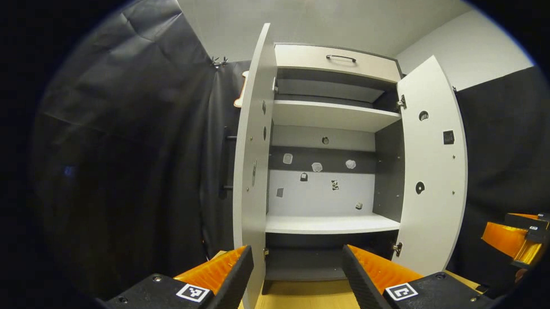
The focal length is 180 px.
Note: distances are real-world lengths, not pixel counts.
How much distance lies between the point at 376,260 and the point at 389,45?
7.862 feet

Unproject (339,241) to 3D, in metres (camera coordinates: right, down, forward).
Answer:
(0.302, 0.474, 0.738)

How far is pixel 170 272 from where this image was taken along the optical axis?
0.549 m

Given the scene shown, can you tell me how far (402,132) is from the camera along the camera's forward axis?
0.524 m

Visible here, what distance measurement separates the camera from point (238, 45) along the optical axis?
1.395 m

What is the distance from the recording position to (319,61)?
55.6 centimetres

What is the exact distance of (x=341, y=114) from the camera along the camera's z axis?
610 millimetres

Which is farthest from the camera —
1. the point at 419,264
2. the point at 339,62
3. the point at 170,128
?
the point at 170,128

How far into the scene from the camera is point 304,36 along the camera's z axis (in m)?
1.654

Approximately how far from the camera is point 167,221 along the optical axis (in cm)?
64.9

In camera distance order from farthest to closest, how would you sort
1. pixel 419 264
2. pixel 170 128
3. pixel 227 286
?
pixel 170 128
pixel 419 264
pixel 227 286

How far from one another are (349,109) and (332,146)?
28.6 centimetres

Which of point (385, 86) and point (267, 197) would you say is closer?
point (385, 86)

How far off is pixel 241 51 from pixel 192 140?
789mm

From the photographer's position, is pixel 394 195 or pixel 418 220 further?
pixel 394 195

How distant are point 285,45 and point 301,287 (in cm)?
112.2

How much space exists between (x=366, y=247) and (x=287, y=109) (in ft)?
2.561

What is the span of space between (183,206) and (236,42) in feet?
5.160

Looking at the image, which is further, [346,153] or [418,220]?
[346,153]

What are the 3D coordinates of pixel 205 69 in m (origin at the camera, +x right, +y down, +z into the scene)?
(-0.428, -0.582, 0.913)

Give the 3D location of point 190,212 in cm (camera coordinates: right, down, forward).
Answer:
(-45.3, 33.0, 83.3)

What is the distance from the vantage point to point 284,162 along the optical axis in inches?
32.06

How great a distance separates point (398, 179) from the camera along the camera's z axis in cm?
53.4
